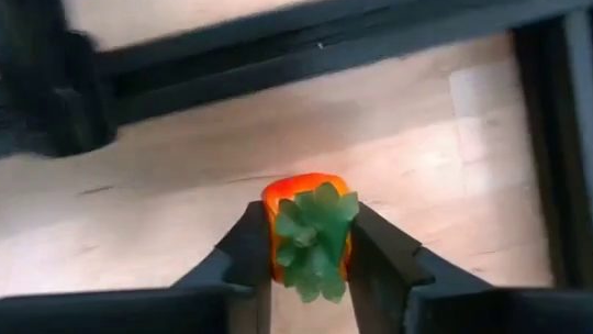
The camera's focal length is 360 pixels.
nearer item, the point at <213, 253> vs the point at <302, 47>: the point at <213, 253>
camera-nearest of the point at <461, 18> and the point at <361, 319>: the point at <361, 319>
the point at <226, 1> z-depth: 11 centimetres
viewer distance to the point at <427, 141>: 13 centimetres
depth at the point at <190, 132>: 12 centimetres
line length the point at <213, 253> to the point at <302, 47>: 7 centimetres
